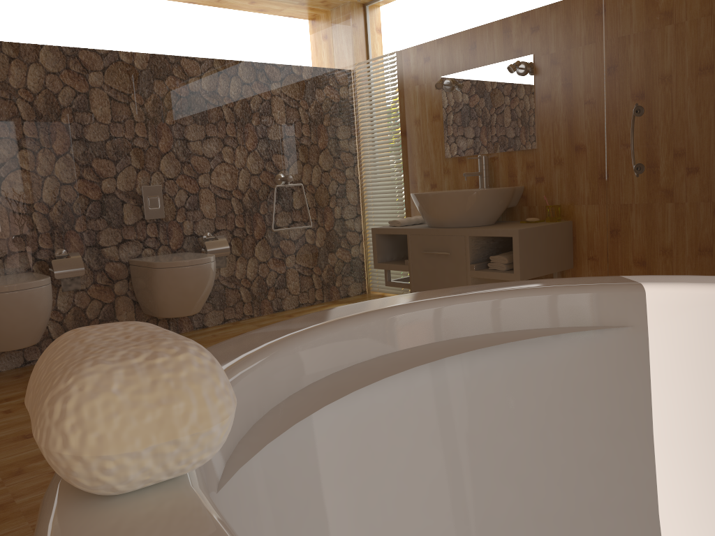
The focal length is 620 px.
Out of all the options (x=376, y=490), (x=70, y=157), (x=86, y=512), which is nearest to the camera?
(x=86, y=512)

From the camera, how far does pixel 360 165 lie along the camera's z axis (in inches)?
187

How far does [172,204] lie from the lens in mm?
3804

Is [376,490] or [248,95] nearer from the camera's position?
[376,490]

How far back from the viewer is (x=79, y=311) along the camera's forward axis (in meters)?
3.50

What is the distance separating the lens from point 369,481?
0.72m

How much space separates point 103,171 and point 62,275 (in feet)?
2.14

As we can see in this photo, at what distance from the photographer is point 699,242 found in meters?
2.47

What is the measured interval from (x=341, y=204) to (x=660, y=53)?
2630 mm

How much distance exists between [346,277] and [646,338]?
3935 millimetres

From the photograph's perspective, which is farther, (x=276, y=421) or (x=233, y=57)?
(x=233, y=57)

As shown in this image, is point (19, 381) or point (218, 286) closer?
point (19, 381)

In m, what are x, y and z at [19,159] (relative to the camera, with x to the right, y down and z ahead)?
(-1.78, -0.57, 3.26)

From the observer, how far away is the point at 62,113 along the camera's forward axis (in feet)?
11.1

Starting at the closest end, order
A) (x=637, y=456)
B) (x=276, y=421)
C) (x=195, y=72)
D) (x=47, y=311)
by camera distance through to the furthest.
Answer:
(x=276, y=421)
(x=637, y=456)
(x=47, y=311)
(x=195, y=72)

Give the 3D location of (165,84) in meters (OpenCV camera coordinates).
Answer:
(-1.16, -1.11, 3.74)

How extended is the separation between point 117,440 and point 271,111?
4113 mm

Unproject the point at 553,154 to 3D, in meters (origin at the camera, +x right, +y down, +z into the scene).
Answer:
(1.10, -0.64, 3.47)

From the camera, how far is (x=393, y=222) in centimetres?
397

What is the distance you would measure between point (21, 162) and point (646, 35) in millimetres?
3031

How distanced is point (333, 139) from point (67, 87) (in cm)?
184

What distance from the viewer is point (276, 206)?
4.28m

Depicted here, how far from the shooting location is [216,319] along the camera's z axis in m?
4.04
